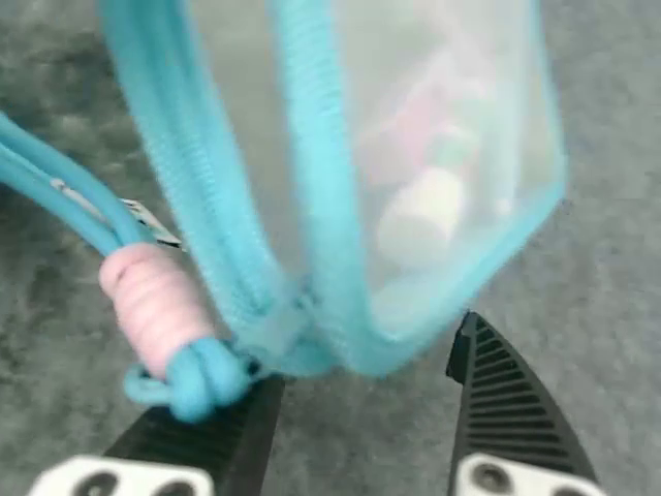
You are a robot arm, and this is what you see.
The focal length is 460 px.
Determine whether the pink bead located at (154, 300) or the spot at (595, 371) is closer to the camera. the pink bead located at (154, 300)
